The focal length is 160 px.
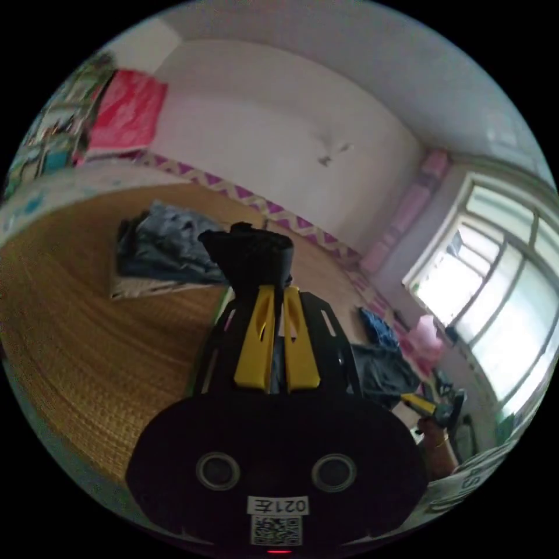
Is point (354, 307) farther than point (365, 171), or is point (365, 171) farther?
point (365, 171)

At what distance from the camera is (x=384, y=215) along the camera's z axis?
1882 mm

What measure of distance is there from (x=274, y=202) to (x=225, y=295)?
163.0 cm

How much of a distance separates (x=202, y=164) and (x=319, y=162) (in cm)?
134.6

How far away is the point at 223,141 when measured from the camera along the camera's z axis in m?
1.347

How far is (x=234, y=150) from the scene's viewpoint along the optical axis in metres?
1.425

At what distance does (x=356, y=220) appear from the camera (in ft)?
6.361

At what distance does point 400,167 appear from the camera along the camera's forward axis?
1513 mm

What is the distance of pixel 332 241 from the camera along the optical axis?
2.080 metres

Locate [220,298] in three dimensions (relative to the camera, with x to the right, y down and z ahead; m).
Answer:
(-0.187, 0.046, 0.468)

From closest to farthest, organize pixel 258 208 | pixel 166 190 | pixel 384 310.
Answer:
pixel 166 190 → pixel 384 310 → pixel 258 208

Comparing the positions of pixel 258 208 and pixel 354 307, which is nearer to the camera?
pixel 354 307

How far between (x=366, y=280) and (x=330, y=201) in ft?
3.528

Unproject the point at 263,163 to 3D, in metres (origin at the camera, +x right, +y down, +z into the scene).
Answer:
(-0.218, -1.331, 1.537)

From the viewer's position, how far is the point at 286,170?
1596 millimetres

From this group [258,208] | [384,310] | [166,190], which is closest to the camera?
[166,190]

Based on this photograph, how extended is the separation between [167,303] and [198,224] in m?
0.293

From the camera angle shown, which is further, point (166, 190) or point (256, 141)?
point (256, 141)

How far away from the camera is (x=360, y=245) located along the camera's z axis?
2.115 metres

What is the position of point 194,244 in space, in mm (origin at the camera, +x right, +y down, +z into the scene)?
(-244, -106, 410)

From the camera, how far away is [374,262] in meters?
1.910

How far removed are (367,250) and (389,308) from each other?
98.3 centimetres

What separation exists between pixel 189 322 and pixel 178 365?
0.114 m
